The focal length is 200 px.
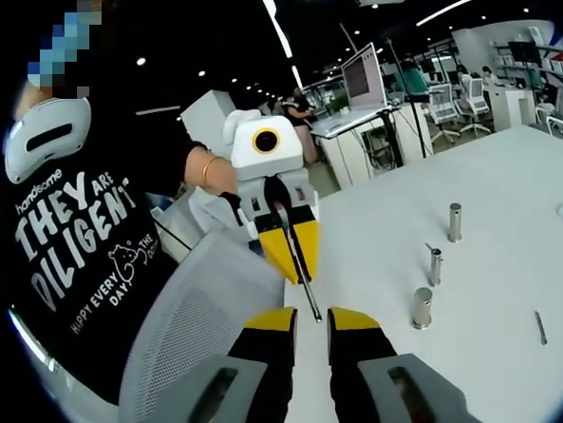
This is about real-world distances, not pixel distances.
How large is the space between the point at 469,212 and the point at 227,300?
46.3 centimetres

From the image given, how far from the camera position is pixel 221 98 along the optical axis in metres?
4.222

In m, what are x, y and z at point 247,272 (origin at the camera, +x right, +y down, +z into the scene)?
(-0.063, 0.109, 0.348)

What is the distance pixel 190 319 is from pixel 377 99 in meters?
0.791

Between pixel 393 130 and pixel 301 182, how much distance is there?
77.7cm

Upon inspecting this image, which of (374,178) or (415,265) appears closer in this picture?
(415,265)

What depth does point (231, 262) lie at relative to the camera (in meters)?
0.336

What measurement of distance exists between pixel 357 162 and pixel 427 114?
39.16 inches

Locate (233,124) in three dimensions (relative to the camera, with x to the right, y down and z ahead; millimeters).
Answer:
(-58, -100, 215)

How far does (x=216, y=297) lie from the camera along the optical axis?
0.287 m

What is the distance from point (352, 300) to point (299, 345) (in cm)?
10.0

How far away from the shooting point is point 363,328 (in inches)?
2.92

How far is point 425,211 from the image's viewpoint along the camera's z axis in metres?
0.326

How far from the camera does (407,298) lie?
0.211m

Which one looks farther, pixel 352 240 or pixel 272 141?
pixel 352 240

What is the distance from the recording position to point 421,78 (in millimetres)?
1115

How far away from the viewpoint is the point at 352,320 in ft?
0.271

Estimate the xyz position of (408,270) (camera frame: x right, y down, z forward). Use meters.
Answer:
(0.187, 0.087, 0.246)

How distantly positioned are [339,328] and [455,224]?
27.6 centimetres

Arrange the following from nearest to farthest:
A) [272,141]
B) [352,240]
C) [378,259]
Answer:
[272,141] < [378,259] < [352,240]

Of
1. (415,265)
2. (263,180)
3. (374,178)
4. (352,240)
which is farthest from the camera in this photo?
(374,178)

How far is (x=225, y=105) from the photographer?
4280mm
